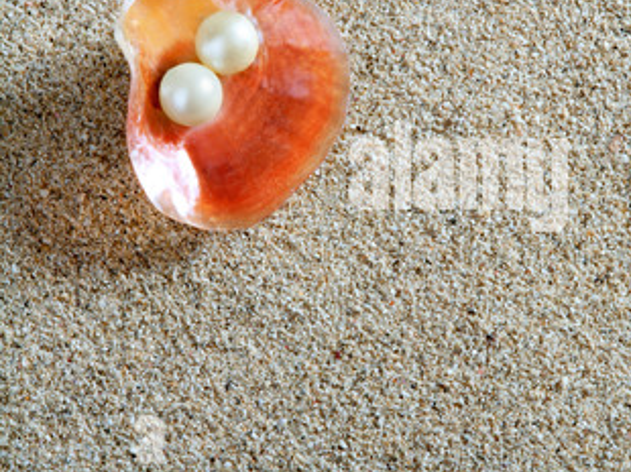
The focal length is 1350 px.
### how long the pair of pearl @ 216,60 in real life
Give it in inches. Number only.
0.6

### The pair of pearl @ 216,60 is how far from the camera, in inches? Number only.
6.9

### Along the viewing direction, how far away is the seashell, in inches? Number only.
7.0

